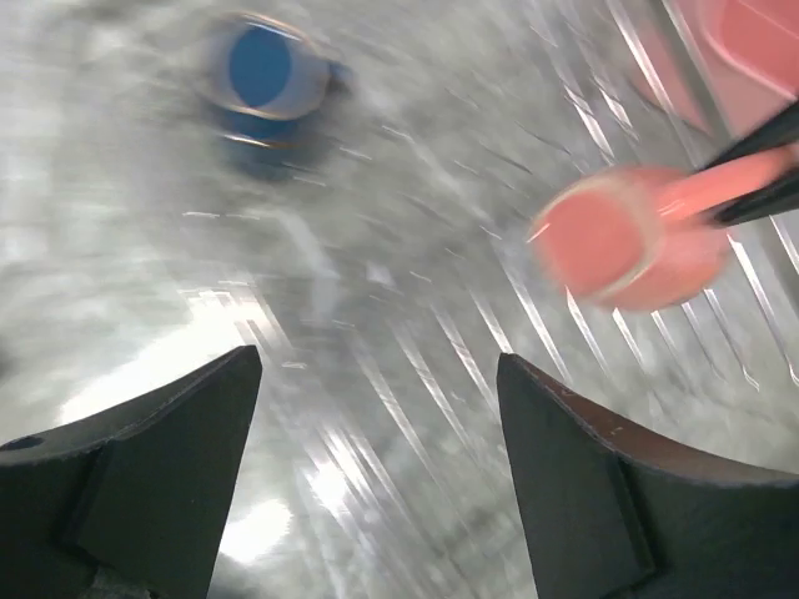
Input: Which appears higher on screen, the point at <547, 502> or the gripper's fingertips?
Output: the gripper's fingertips
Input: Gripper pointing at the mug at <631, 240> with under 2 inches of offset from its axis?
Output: no
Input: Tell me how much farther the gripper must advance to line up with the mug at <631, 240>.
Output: 4.4 centimeters
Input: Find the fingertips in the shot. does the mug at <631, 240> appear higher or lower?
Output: higher
